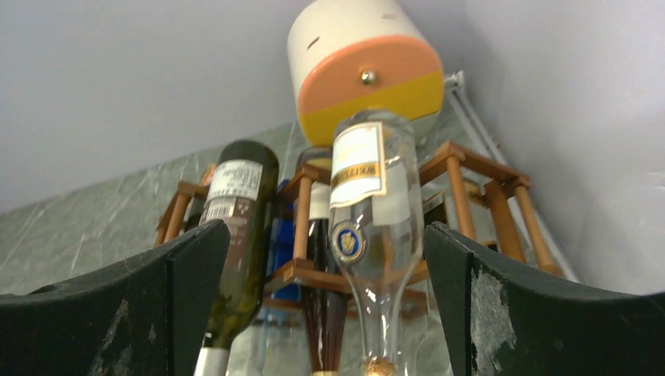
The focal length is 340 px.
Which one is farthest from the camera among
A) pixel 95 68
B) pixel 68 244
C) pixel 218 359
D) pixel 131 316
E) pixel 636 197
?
pixel 68 244

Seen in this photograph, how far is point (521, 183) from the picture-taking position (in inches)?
15.14

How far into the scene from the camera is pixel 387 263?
285 millimetres

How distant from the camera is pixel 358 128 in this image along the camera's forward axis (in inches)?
13.12

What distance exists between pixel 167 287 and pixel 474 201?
1.138 ft

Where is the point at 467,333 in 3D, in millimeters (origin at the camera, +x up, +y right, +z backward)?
(-44, 38, -101)

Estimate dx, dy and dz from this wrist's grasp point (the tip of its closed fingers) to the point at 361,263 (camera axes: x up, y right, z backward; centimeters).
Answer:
(-4.6, 2.5, -13.6)

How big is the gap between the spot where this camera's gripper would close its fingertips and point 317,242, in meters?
0.212

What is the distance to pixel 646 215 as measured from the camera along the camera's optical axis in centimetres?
34.4

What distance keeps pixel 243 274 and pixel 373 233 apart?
126 millimetres

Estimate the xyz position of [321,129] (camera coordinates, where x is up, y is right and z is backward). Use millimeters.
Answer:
(89, -27, -533)

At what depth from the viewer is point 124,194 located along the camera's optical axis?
0.761 metres

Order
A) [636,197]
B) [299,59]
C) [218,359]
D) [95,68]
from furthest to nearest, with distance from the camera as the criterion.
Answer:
[95,68], [299,59], [636,197], [218,359]

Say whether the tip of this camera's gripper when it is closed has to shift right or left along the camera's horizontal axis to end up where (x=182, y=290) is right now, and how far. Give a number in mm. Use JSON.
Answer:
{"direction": "left", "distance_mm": 44}

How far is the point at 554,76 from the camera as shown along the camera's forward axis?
42.5cm

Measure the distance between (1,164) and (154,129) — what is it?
0.349 meters

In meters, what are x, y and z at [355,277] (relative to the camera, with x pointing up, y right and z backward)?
(-0.079, 0.015, -0.293)

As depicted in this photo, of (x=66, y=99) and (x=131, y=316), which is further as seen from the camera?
(x=66, y=99)

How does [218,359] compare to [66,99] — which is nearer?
[218,359]

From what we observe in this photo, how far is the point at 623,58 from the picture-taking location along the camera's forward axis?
0.318 m

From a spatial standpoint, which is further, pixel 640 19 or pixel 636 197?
pixel 636 197

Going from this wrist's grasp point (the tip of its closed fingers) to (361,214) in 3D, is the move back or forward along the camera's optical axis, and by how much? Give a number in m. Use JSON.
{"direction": "forward", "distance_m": 0.143}

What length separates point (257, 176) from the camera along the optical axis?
37.0cm

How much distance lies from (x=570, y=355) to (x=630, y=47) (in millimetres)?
371

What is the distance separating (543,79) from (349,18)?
10.88 inches

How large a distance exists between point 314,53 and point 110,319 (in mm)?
451

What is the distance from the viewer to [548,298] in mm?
62
